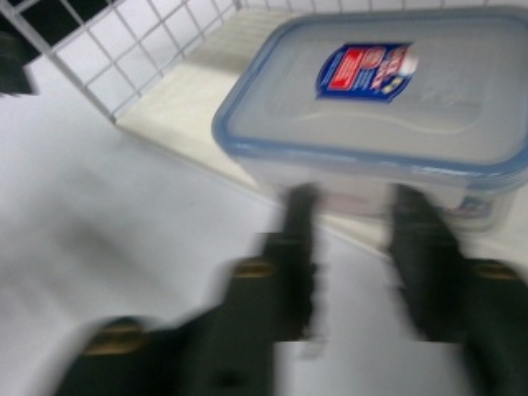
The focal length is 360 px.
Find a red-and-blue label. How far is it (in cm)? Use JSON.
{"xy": [368, 70], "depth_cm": 14.4}
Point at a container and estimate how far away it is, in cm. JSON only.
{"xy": [380, 99], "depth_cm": 13.4}
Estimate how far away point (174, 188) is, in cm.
22.8
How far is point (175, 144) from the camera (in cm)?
23.4
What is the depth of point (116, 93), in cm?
31.7
